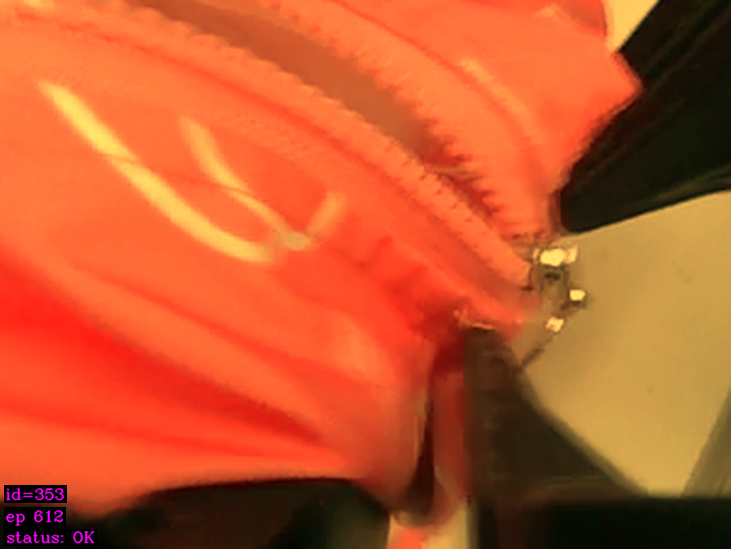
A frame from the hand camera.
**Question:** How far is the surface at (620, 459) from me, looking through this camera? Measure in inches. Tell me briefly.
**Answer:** Roughly 16.6 in from the viewpoint.

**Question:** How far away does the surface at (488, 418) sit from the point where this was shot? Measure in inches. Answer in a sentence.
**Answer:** The camera is 4.0 in from the surface at (488, 418).

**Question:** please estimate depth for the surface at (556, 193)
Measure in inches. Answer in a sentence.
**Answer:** That's 6.2 in.

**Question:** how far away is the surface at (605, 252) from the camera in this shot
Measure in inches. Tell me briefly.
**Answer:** About 17.7 in.

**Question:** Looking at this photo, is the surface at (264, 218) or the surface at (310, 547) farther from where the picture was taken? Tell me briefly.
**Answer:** The surface at (264, 218), by depth.

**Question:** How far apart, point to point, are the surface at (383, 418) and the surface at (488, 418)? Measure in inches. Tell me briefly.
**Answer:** ~1.2 in

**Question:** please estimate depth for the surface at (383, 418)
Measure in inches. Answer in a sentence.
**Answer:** It's 5.1 in away.

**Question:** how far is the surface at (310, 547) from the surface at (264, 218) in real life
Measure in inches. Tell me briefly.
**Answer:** Best guess: 2.8 in.

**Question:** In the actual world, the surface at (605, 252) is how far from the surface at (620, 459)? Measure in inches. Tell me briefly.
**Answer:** 3.8 in or so.

